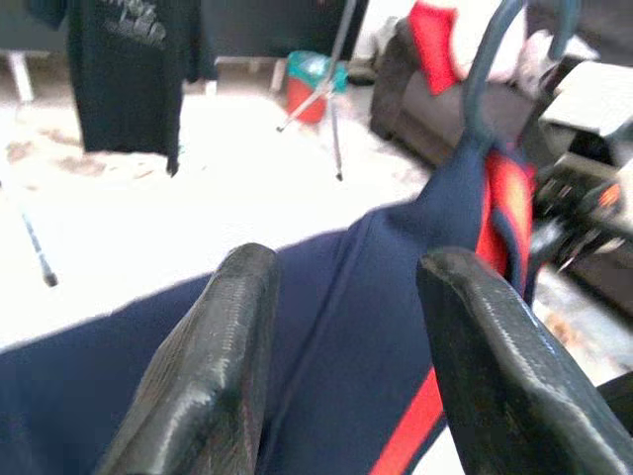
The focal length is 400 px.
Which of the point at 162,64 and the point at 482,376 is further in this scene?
the point at 162,64

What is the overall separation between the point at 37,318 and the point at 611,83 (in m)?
1.038

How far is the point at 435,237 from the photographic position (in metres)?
0.164

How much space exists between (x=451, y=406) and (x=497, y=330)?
2.6cm

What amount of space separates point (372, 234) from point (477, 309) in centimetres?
10.1

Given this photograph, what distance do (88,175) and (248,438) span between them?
130.6 cm

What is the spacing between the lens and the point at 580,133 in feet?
0.731

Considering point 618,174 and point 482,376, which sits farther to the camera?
point 618,174

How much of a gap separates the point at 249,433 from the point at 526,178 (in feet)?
0.499

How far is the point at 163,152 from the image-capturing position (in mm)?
1058

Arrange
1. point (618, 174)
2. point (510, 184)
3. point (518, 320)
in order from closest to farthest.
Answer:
point (518, 320), point (510, 184), point (618, 174)

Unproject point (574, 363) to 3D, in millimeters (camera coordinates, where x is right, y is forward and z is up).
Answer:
(37, 59, -19)

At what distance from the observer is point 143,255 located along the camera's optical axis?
102.1cm

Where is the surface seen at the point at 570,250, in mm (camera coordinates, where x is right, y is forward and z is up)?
(153, 246, -8)

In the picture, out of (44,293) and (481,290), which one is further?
(44,293)

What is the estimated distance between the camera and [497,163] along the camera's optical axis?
0.558 feet

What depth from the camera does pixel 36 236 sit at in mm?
886

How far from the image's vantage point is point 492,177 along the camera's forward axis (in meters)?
0.167

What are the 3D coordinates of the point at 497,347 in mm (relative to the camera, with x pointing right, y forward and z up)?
(26, 60, -17)

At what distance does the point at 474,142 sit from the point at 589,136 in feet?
0.308

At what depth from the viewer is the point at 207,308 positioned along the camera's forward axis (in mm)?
66

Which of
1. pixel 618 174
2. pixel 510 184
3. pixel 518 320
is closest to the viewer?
pixel 518 320

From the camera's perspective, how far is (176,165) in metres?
1.076
